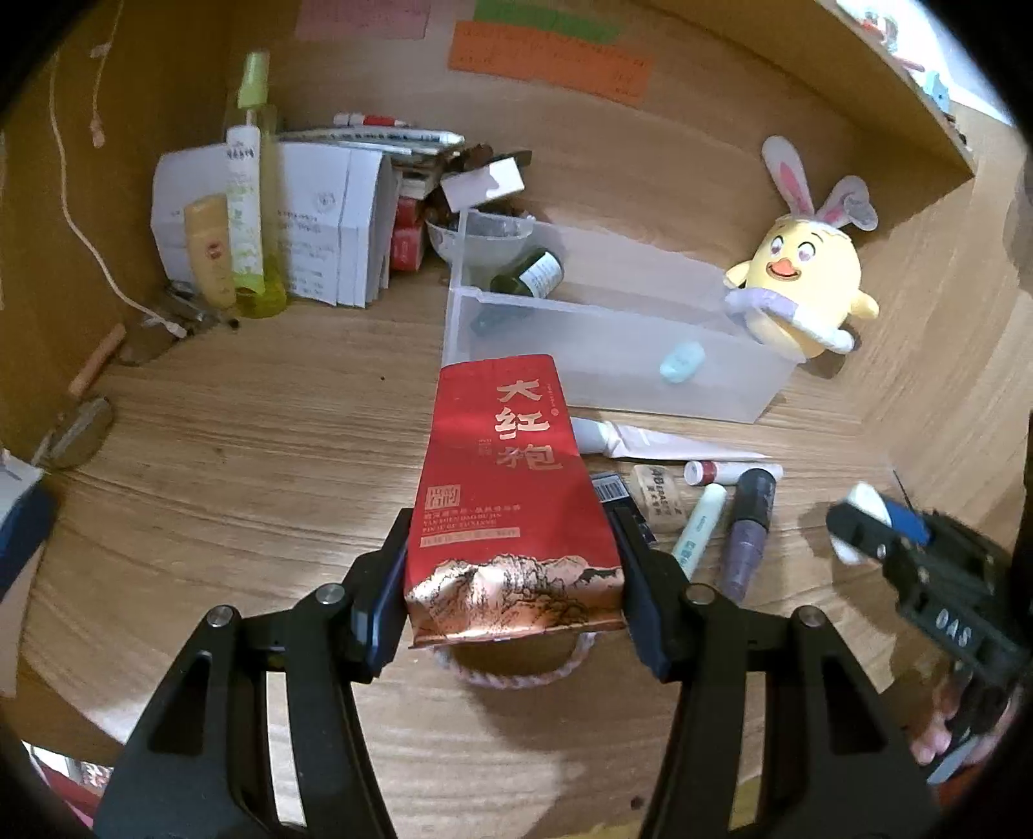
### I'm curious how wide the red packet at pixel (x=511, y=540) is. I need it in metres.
~0.052m.

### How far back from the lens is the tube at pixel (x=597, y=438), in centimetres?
~22.0cm.

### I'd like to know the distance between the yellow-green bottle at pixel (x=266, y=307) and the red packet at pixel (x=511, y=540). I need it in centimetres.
~29.4cm.

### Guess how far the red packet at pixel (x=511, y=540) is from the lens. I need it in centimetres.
~9.5cm.

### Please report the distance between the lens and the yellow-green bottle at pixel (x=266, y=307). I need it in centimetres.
~27.0cm.

